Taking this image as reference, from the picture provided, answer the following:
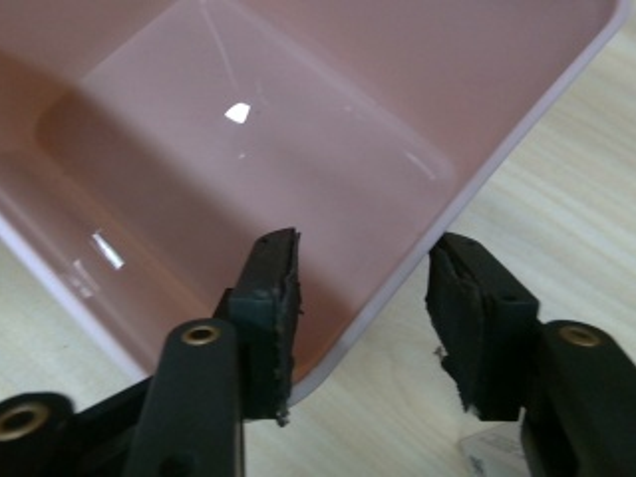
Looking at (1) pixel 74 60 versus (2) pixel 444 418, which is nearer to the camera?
(2) pixel 444 418

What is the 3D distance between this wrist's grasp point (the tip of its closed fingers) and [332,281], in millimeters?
103

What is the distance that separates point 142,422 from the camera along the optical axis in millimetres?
53

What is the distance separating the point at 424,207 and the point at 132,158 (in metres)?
0.159

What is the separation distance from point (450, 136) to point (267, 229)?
10.6 centimetres

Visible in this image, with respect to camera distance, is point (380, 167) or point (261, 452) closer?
point (261, 452)

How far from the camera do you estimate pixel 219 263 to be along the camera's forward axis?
0.716 feet

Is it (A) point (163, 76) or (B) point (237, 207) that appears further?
(A) point (163, 76)

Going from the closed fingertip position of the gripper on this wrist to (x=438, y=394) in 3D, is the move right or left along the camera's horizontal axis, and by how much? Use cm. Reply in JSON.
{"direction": "right", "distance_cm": 4.6}

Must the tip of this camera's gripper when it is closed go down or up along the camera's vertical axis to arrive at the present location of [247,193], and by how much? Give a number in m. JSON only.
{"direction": "up", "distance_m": 0.030}

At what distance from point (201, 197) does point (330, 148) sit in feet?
0.242

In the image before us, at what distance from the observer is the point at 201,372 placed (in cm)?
6.2

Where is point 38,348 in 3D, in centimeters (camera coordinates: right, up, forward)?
(-13.5, -5.3, 21.0)

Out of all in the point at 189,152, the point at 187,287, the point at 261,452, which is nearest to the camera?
the point at 261,452

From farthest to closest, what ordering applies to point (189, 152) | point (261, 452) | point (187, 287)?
point (189, 152), point (187, 287), point (261, 452)

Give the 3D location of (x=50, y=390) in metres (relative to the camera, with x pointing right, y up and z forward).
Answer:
(-0.126, -0.071, 0.204)

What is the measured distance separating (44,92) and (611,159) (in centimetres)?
31.5

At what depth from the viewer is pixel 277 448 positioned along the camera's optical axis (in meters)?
0.196

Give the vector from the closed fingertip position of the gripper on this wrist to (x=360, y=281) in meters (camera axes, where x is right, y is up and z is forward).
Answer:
(0.010, -0.015, 0.102)

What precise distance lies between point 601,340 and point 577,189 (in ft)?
0.634

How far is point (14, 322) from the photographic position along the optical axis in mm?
214

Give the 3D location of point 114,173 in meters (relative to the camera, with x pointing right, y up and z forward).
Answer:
(-0.109, 0.035, 0.233)

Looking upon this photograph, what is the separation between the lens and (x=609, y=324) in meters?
0.208

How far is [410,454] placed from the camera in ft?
0.637

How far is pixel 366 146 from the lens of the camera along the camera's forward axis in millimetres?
235

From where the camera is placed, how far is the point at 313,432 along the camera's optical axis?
19.7cm
